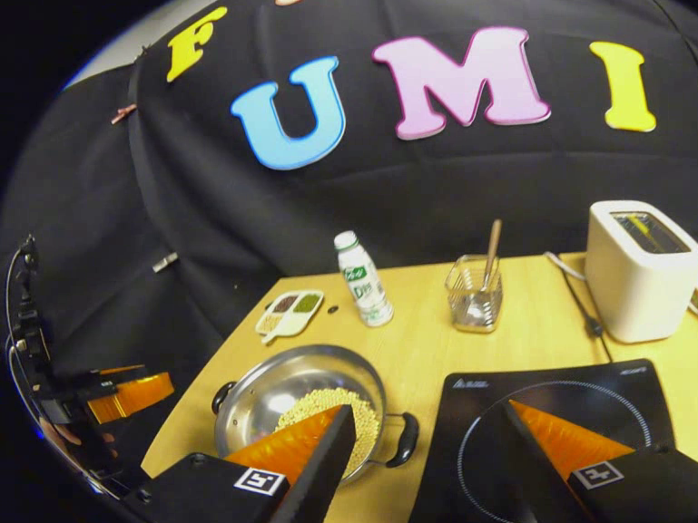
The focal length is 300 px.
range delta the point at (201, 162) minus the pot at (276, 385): 39 centimeters.
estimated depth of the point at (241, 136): 75 centimeters.
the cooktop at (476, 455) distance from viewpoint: 21 centimeters.
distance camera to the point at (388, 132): 66 centimeters.
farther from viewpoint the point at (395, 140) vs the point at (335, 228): The point at (335, 228).
